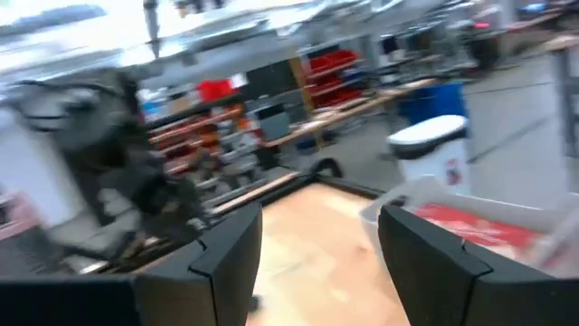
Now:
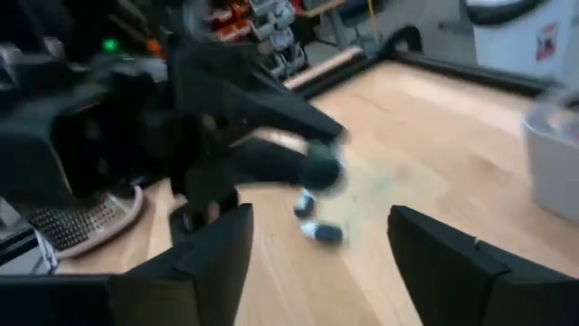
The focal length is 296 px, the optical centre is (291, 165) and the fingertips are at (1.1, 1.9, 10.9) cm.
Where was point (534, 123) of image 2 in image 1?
[366, 215]
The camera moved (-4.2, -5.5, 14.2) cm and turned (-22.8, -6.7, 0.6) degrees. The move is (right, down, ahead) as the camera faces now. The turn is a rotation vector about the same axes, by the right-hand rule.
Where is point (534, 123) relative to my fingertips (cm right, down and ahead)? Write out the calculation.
In image 1: (366, 215)
Lens distortion: small
With the camera's turn undone = (366, 215) rotated by (22.8, 6.7, -0.6) degrees = (406, 94)
Disparity in x = 406 - 534 = -128 px
Pixels from centre = 406 - 291 = 115 px
Depth = (focal length * move right - pixels from centre * move ahead) / disparity = (296 * (-4.2) - 115 * 14.2) / (-128) = (-1243.2 - 1633) / (-128) = -2876.2 / (-128) = 22.5 cm
Right of the camera ~ 18.7 cm
Down from the camera ~ -3.2 cm
Offset = (right, down, depth) - fingertips = (18.7, -3.2, 22.5) - (1.1, 1.9, 10.9) = (17.6, -5.1, 11.6) cm
Is that point where the fingertips would close? no
